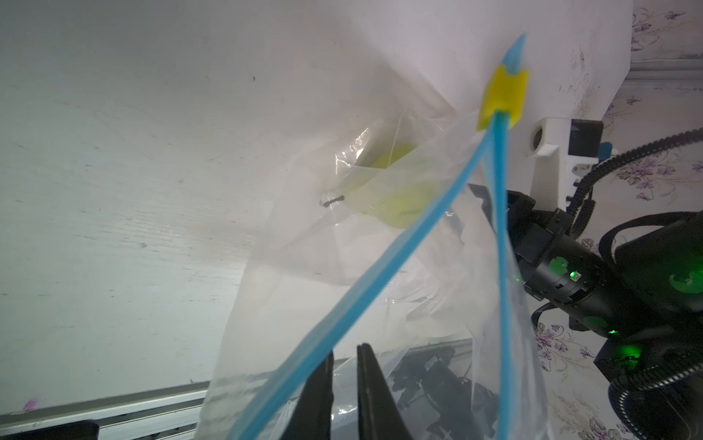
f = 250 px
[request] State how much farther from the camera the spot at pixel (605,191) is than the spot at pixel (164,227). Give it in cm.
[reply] 45.6
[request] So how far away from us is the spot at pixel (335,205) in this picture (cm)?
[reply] 22.9
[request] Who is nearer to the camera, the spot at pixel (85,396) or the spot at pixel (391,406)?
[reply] spot at pixel (391,406)
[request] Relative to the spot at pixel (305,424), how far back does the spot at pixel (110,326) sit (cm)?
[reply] 10.6
